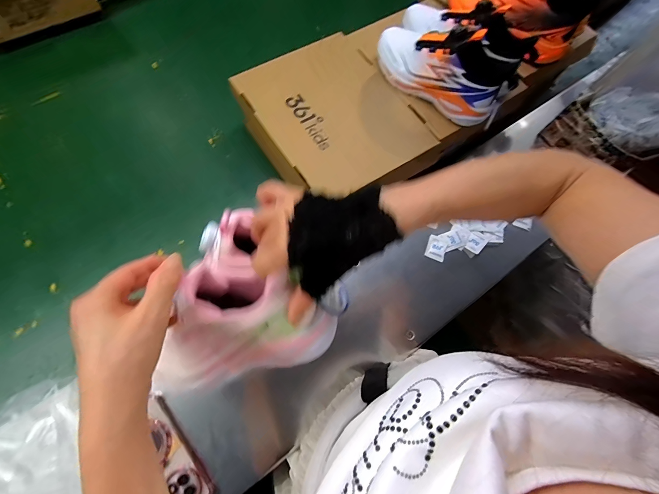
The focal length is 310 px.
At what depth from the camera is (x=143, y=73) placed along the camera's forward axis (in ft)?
2.319

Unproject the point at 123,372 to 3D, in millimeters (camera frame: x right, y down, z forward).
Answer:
(-133, 82, 202)

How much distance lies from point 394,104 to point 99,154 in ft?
1.914

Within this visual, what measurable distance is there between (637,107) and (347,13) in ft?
2.991

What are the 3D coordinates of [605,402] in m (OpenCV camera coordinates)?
(0.125, 0.071, 0.141)

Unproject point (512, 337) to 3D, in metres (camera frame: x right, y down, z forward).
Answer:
(0.501, 0.246, 0.848)

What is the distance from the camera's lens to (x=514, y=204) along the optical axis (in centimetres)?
27.8

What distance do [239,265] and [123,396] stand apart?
148mm

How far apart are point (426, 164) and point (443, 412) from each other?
0.479m

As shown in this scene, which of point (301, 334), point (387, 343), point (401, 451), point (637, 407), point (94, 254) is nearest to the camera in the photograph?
point (637, 407)

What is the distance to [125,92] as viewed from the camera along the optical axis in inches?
26.99

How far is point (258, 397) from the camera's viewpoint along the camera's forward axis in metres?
0.696

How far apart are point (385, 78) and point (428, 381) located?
562 mm

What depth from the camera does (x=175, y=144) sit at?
2.172ft

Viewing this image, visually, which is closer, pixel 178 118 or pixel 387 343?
pixel 178 118

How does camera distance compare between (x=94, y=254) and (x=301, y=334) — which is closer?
(x=301, y=334)

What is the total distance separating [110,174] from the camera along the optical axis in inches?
23.91

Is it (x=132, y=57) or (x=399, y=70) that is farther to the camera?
(x=132, y=57)

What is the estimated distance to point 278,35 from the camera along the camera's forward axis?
0.778 meters

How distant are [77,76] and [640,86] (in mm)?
1172

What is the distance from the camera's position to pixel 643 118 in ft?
1.836

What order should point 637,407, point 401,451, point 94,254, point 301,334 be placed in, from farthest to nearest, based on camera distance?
point 94,254, point 301,334, point 401,451, point 637,407

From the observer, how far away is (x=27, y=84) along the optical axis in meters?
0.648
